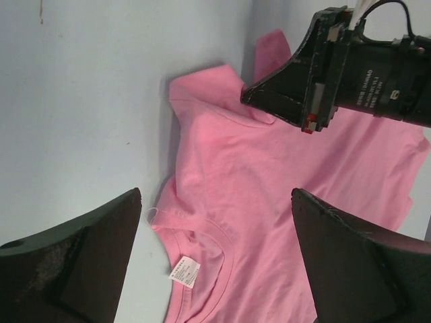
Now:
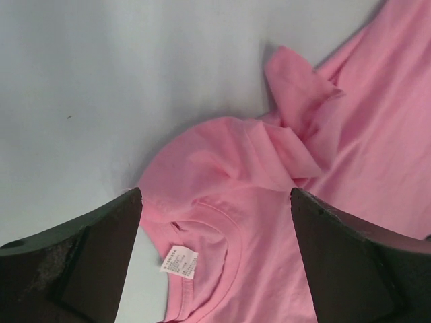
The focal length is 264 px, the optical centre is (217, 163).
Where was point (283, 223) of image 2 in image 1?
[265, 247]
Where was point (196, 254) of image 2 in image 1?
[199, 265]
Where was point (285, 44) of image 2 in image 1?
hidden
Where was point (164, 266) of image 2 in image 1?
[172, 274]
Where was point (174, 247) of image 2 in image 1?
[183, 257]
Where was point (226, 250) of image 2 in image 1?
[221, 265]
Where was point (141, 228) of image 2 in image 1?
[157, 237]
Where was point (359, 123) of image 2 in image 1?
[325, 172]
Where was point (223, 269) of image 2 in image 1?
[215, 283]
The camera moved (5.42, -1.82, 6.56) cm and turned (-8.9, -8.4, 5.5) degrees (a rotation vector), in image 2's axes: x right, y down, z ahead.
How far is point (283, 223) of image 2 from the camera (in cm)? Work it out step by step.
Match in image 1: (265, 247)
Lens distortion: small
Corrected for the turn = (265, 247) rotated by (8.9, 8.4, -5.5) degrees = (310, 199)
Parallax in x = 310 - 283 = 27 px
Pixels from centre = 310 - 217 = 93 px
Depth = (focal length * move right - pixels from centre * move ahead) / parallax = (264 * 5.42 - 93 * 6.56) / 27 = (1430.88 - 610.08) / 27 = 820.8 / 27 = 30.4 cm
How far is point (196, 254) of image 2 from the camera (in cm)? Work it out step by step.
Match in image 1: (199, 265)
Lens distortion: small
Corrected for the turn = (199, 265) rotated by (8.9, 8.4, -5.5) degrees = (245, 220)
Parallax in x = 245 - 196 = 49 px
Pixels from centre = 245 - 217 = 28 px
Depth = (focal length * move right - pixels from centre * move ahead) / parallax = (264 * 5.42 - 28 * 6.56) / 49 = (1430.88 - 183.68) / 49 = 1247.2 / 49 = 25.5 cm
